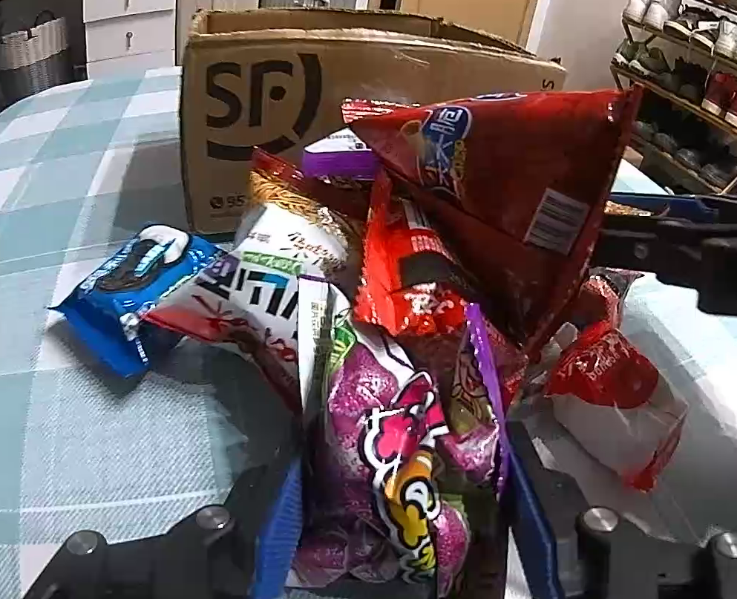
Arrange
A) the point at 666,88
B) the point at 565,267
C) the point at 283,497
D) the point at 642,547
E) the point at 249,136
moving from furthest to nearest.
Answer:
1. the point at 666,88
2. the point at 249,136
3. the point at 565,267
4. the point at 283,497
5. the point at 642,547

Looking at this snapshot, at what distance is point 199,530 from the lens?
7.0 centimetres

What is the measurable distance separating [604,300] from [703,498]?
108 millimetres

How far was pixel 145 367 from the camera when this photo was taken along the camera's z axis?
0.189 metres

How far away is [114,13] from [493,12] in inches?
87.44

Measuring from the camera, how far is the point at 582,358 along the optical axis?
149mm

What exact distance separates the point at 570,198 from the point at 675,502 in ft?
0.491

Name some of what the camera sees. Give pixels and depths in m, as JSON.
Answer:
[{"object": "purple snack bag", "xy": [399, 464], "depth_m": 0.089}, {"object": "shoe rack", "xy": [696, 53], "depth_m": 1.329}, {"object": "blue Oreo pack", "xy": [139, 293], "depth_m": 0.183}, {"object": "open SF cardboard box", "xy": [303, 93], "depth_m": 0.213}]

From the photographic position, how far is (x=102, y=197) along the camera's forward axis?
291 mm

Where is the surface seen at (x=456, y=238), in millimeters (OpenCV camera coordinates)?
(24, -17, 125)

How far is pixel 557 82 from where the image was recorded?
0.786ft

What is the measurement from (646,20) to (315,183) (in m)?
1.992

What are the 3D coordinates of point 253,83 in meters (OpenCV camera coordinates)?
(-0.058, -0.105, 0.202)

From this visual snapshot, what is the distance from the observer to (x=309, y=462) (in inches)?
3.97

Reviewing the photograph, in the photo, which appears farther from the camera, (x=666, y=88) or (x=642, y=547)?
(x=666, y=88)

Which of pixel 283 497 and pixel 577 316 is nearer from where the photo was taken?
pixel 283 497

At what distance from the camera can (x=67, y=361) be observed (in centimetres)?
18.4

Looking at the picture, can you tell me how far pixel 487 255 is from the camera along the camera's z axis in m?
0.121
